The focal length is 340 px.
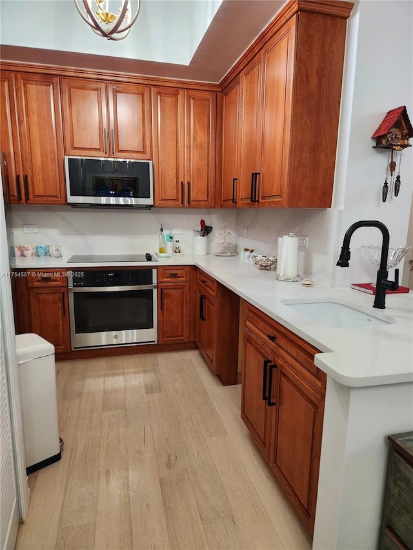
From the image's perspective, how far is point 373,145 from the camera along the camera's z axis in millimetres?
2035

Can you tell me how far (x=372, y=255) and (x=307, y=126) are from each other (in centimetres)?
86

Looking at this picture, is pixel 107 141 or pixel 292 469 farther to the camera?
pixel 107 141

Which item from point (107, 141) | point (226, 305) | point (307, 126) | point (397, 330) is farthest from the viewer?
point (107, 141)

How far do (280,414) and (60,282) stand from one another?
86.1 inches

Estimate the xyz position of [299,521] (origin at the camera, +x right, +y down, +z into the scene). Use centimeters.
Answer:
(42, 111, 155)

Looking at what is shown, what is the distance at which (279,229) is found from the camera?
2.82 metres

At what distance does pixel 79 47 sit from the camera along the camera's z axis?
2705 mm

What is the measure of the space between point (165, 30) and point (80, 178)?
1.42 metres

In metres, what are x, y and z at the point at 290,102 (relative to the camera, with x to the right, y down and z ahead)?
(0.49, -1.00, 1.99)

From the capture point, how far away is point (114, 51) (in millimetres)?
2758

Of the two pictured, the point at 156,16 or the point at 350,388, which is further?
the point at 156,16

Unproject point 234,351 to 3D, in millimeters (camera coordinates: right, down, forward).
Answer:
(221, 604, 2713)

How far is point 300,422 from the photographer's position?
4.63ft

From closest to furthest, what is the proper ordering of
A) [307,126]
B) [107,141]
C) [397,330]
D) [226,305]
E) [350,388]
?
[350,388]
[397,330]
[307,126]
[226,305]
[107,141]

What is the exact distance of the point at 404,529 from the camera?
1050 millimetres

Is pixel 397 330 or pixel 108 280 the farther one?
pixel 108 280

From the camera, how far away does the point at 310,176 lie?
6.82ft

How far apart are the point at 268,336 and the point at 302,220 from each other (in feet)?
3.62

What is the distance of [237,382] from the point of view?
109 inches

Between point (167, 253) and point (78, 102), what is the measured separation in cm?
157

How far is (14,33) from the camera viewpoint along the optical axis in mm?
2609

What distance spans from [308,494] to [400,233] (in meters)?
1.62
